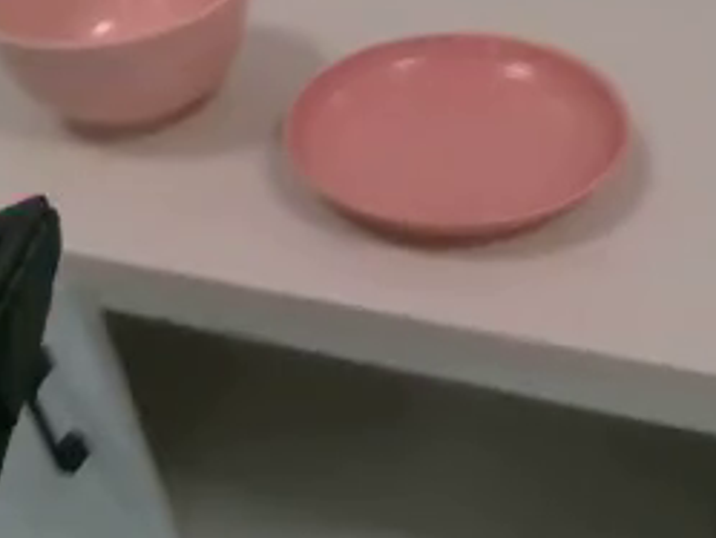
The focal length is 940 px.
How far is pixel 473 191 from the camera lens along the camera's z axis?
18.13 inches

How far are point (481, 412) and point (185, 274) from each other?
42.8 centimetres

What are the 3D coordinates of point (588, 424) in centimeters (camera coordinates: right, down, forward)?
(19.0, 12.9, 78.2)

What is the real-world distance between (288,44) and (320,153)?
0.131m

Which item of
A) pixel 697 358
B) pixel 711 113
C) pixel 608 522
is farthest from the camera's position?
pixel 608 522

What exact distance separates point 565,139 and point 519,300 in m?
0.118

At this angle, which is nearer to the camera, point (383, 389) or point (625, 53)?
point (625, 53)

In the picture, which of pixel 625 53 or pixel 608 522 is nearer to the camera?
pixel 625 53

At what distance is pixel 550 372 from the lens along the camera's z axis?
0.391 metres

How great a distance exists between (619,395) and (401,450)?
1.343ft

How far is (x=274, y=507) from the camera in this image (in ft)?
2.463

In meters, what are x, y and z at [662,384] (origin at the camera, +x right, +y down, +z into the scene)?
(0.122, 0.046, 0.378)

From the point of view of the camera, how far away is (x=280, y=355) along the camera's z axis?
0.857 meters

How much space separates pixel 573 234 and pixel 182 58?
0.208 meters

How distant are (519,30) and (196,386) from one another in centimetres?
44.0

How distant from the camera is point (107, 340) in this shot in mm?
502

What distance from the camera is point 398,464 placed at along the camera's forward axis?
769mm

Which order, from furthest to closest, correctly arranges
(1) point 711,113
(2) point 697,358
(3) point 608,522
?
(3) point 608,522 > (1) point 711,113 > (2) point 697,358

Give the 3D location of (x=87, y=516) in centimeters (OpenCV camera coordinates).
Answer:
(-18.8, 17.2, 65.6)

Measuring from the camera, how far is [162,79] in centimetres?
46.6

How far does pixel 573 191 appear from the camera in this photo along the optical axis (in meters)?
0.442

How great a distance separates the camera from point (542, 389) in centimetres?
39.6
